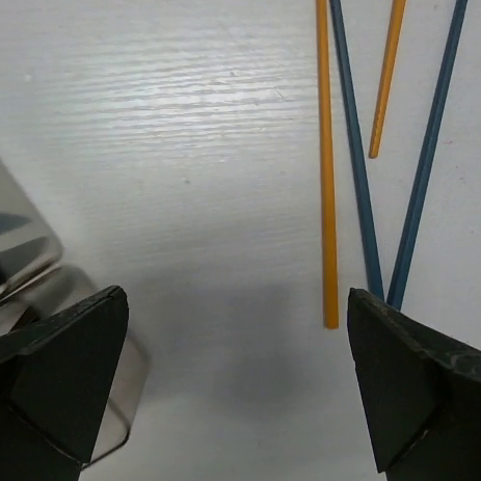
Input: How far does the arm still need to advance before the fingertips are even with the orange chopstick at pixel (395, 39)?
[A] 13 cm [B] 7 cm [C] 44 cm [D] 24 cm
Output: A
Input: Estimate how far the orange chopstick at pixel (395, 39) sits to the left or right of the gripper tips.
[A] left 8 cm [B] right 8 cm
Output: B
